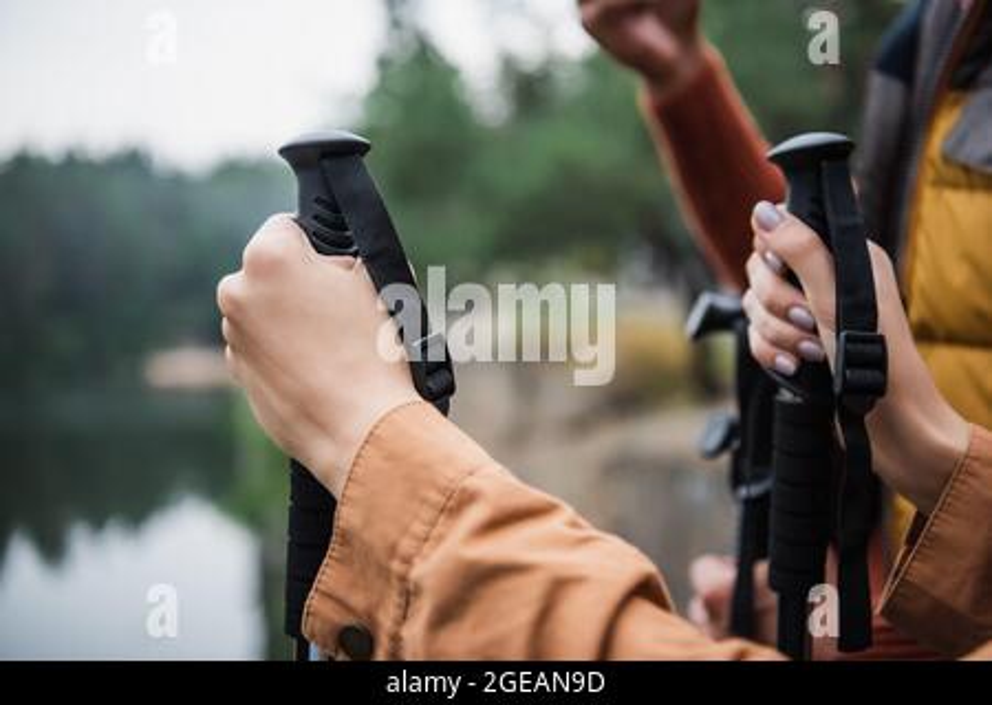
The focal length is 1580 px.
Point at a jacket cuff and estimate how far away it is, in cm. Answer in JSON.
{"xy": [384, 529], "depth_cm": 70.6}
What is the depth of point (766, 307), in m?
0.870
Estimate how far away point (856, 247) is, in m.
0.811
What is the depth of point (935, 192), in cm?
105.9
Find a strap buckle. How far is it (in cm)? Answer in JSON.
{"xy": [860, 371], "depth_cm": 80.3}
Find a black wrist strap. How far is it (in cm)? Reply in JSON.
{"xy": [854, 399], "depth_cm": 81.3}
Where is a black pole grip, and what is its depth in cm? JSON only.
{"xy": [303, 481], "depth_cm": 78.7}
